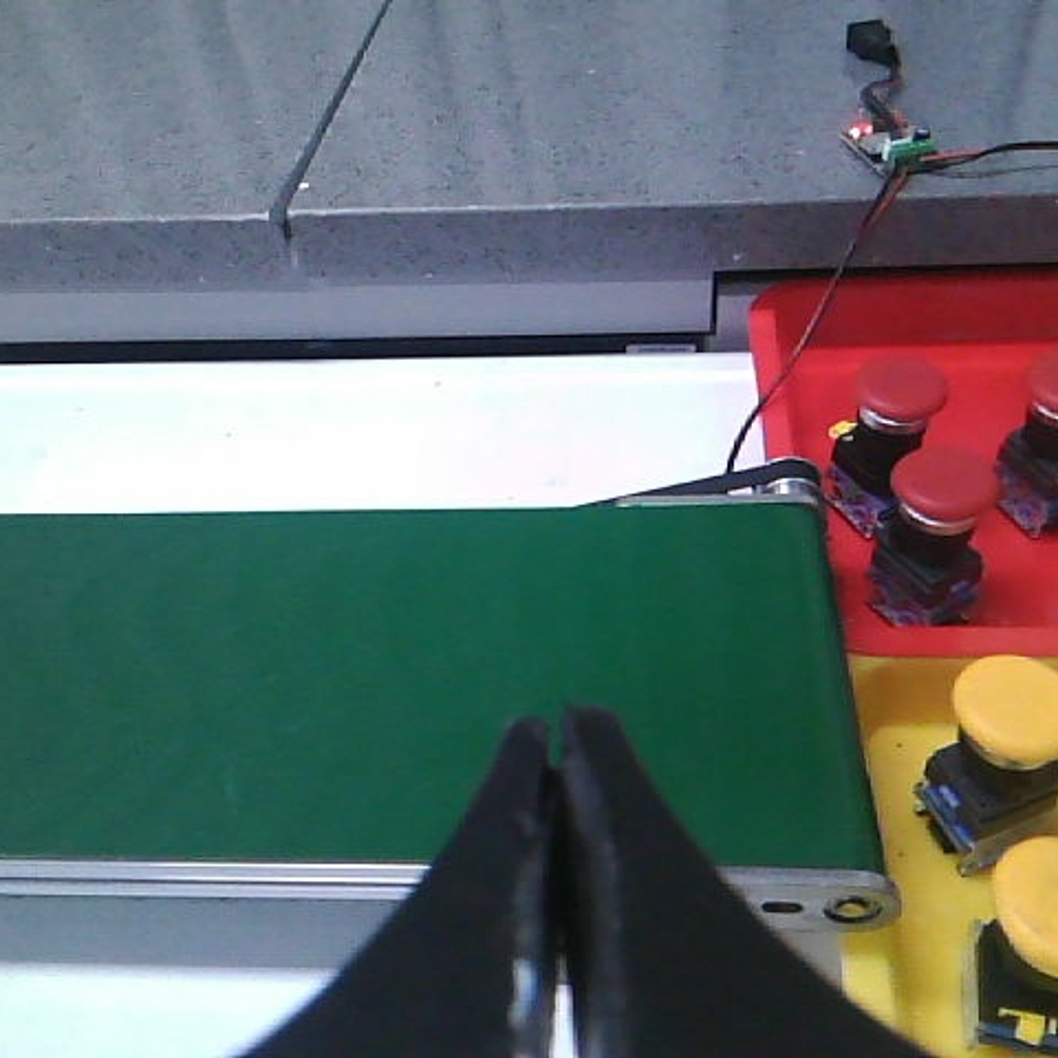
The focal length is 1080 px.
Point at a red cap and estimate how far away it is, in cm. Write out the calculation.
Location: (900, 386)
Opposite edges: (856, 390), (946, 390)
Apparent size = 946 - 856 = 90 px
Physical size ≈ 3.6 cm
Distance from the camera = focal length × physical size / apparent size = 1080 × 3.6 / 90 = 43.2 cm
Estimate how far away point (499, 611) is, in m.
0.382
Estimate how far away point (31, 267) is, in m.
0.579
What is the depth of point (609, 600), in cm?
38.3
